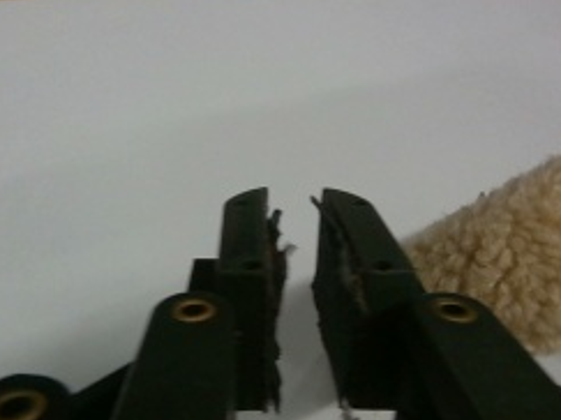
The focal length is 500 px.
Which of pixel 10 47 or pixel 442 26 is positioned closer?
pixel 10 47

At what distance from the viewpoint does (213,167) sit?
0.230 metres

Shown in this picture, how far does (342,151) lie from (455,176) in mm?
62

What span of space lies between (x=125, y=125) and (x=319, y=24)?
0.182 meters

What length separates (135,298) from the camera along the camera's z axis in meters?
0.174

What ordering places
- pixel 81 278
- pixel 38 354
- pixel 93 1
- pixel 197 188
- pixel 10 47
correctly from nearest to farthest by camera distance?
pixel 38 354
pixel 81 278
pixel 197 188
pixel 10 47
pixel 93 1

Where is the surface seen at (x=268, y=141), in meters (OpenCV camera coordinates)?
(-0.006, -0.034, 0.252)

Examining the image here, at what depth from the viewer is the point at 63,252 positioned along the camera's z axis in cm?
17.9

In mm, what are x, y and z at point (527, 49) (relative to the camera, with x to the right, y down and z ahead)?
(195, -127, 411)

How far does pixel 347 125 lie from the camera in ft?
0.916

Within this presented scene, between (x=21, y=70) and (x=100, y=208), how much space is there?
0.337 feet

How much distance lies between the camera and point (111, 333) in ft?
0.534

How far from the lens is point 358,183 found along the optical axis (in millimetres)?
248

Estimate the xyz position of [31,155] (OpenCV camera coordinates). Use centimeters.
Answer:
(-10.7, -2.3, 20.7)

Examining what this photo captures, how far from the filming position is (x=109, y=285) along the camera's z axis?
0.175 m

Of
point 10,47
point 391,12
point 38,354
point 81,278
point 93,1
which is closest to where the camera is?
point 38,354

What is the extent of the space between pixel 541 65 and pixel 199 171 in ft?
0.989

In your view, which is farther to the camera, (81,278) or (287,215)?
(287,215)

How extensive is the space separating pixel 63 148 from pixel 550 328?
19.5cm

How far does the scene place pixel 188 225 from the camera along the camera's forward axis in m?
0.203

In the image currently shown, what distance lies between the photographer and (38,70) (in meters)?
0.247

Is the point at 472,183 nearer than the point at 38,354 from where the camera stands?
No

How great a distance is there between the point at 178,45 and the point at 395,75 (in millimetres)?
140
